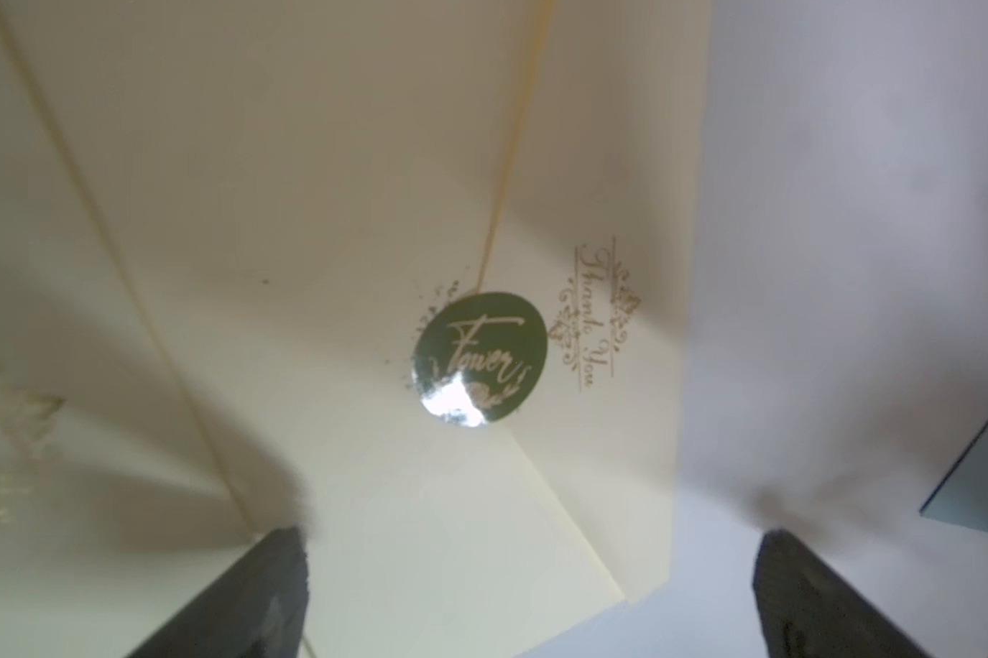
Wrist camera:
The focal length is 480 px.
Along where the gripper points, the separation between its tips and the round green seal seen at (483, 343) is 1 inch.
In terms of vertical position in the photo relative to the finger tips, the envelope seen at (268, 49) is further up.
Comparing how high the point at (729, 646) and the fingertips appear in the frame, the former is lower.
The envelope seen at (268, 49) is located 4 inches from the end effector's fingertips.
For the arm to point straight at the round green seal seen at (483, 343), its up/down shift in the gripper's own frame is 1 inch up.
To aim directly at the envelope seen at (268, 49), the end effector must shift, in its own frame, up.
